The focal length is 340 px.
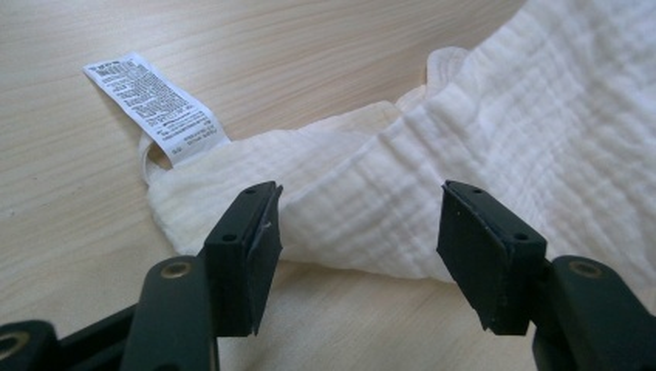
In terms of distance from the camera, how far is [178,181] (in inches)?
5.90

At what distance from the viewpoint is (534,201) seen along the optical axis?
0.597 feet

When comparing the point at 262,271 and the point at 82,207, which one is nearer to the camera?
the point at 262,271

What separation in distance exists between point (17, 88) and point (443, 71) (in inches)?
9.71

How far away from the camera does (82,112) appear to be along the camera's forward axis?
0.162 metres

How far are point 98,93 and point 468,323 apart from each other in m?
0.208

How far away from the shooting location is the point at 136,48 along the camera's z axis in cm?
19.5

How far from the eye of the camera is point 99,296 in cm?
11.9

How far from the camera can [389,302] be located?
140mm

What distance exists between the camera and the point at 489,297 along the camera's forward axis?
74 millimetres

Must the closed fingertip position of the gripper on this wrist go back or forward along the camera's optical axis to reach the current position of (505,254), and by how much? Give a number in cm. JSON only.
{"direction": "back", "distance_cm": 4.5}

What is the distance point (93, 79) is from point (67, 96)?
16 millimetres

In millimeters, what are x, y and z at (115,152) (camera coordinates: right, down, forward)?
(-98, -15, 153)

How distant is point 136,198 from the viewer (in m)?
0.143

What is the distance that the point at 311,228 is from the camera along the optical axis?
127mm

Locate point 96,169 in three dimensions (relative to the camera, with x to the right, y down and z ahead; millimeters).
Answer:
(-102, -7, 147)

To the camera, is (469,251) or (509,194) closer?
(469,251)

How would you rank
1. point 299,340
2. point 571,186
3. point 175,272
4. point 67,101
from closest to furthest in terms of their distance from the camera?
point 175,272 < point 299,340 < point 67,101 < point 571,186

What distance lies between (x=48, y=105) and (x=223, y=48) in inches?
3.85

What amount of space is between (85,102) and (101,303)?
0.342 ft

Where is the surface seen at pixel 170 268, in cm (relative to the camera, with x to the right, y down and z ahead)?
(-3.1, 1.6, 6.7)

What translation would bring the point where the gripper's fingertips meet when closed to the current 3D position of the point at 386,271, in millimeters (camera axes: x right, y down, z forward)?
(15, 29, 31)

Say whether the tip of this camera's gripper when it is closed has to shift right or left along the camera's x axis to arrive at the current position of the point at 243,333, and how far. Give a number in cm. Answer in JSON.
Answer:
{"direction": "left", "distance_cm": 2.8}

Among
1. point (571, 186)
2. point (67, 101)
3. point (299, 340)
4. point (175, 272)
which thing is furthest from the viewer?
point (571, 186)

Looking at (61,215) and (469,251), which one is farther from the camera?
(61,215)

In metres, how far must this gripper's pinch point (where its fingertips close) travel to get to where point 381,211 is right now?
0.034

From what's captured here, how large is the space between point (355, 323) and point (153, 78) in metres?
0.165
